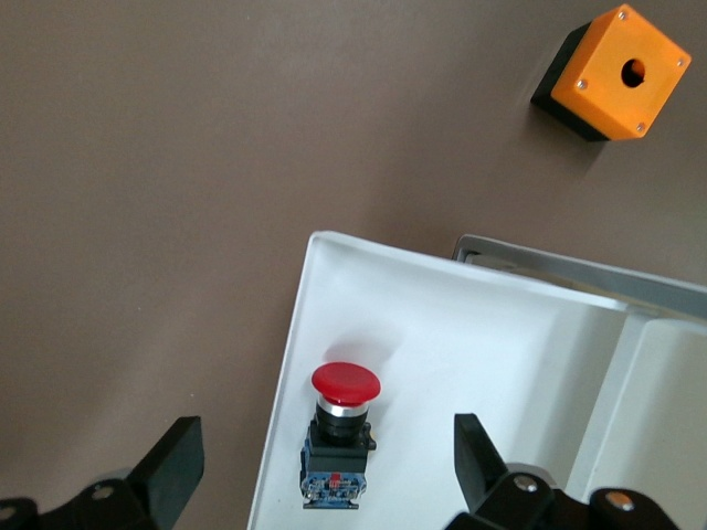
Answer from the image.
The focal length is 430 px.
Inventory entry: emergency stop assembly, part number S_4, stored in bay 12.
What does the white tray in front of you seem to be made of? Smooth white plastic
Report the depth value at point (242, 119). 36.0 cm
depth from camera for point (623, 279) 20.9 cm
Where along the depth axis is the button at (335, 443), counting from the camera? 23.3 cm
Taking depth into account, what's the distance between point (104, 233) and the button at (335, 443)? 27.2 cm
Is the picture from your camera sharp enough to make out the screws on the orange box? Yes, the image is clear enough to see the screws at the corners of the orange box.
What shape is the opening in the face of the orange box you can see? The opening in the orange face is round.
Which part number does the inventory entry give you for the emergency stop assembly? The entry gives the part number as S_4.
